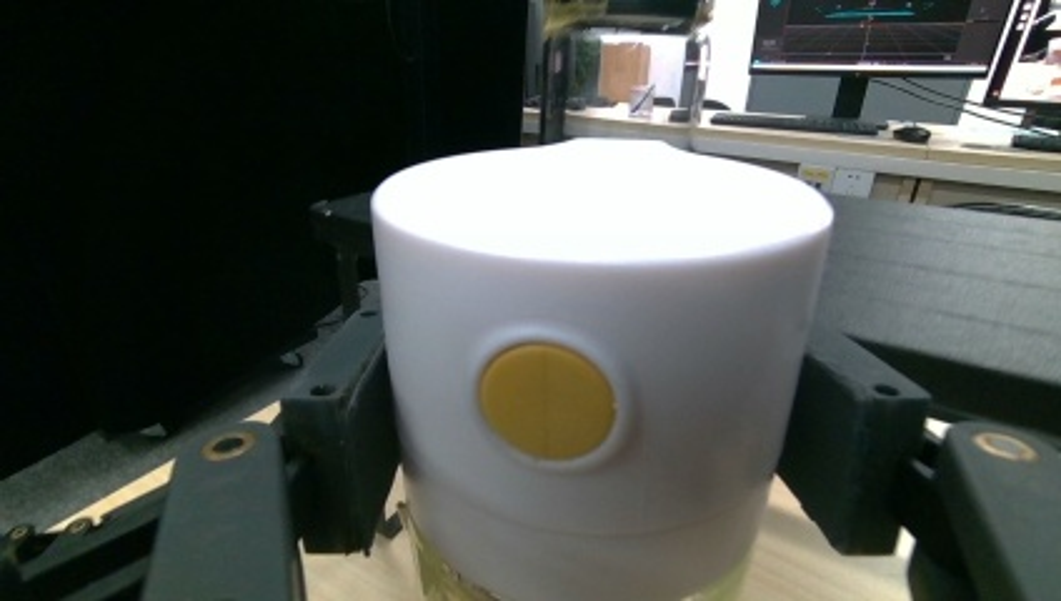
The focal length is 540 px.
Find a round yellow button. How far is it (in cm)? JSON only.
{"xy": [546, 401], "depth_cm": 4.8}
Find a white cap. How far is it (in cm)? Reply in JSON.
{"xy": [601, 289], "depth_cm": 4.4}
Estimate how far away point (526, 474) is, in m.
0.052
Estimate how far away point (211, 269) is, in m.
1.216
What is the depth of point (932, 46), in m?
1.428
